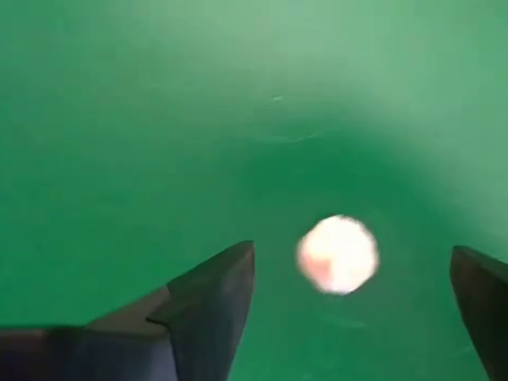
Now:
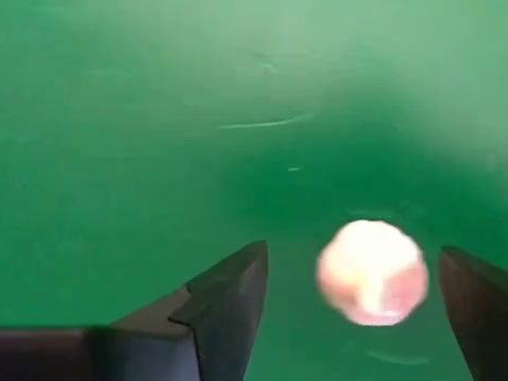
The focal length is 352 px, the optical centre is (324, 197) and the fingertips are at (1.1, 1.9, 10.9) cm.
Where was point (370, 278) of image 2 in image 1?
[336, 260]
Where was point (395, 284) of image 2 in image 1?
[353, 265]
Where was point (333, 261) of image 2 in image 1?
[310, 246]
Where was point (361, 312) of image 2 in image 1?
[327, 286]
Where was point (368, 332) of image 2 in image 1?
[330, 302]
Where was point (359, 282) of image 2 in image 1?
[328, 263]
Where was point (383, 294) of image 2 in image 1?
[344, 272]
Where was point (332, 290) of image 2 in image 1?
[307, 269]
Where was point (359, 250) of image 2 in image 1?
[332, 239]
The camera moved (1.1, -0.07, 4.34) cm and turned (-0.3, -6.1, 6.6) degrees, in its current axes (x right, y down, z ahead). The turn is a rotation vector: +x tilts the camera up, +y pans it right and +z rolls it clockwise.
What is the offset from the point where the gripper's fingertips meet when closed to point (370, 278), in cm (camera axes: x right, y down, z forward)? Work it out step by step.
Match in image 1: (336, 260)
Lens distortion: small
With the camera's turn undone = (336, 260) rotated by (0.3, 6.1, -6.6) degrees = (381, 255)
Disparity in y = 255 - 278 = -23 px
Pixels from centre = 255 - 197 = 58 px
Depth = (focal length · move down - pixels from centre · move ahead) / disparity = (352 · (-0.07) - 58 · 4.34) / (-23) = (-24.64 - 251.72) / (-23) = -276.36 / (-23) = 12.0 cm
Right of the camera = (x - centre x) · depth / focal length = (370 - 324) · 12.0 / 352 = 1.6 cm
Down from the camera = (y - centre y) · depth / focal length = (278 - 197) · 12.0 / 352 = 2.8 cm
Offset = (right, down, depth) - fingertips = (1.6, 2.8, 12.0) - (1.1, 1.9, 10.9) = (0.5, 0.9, 1.1) cm
Between the fingers? maybe
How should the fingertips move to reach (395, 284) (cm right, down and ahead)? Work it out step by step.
Match in image 1: (353, 265)
Lens distortion: small
With the camera's turn undone = (353, 265) rotated by (0.3, 6.1, -6.6) degrees = (399, 258)
Disparity in y = 258 - 284 = -26 px
Pixels from centre = 258 - 197 = 61 px
Depth = (focal length · move down - pixels from centre · move ahead) / disparity = (352 · (-0.07) - 61 · 4.34) / (-26) = (-24.64 - 264.74) / (-26) = -289.38 / (-26) = 11.1 cm
Right of the camera = (x - centre x) · depth / focal length = (395 - 324) · 11.1 / 352 = 2.2 cm
Down from the camera = (y - centre y) · depth / focal length = (284 - 197) · 11.1 / 352 = 2.7 cm
Offset = (right, down, depth) - fingertips = (2.2, 2.7, 11.1) - (1.1, 1.9, 10.9) = (1.1, 0.8, 0.2) cm
Between the fingers? yes
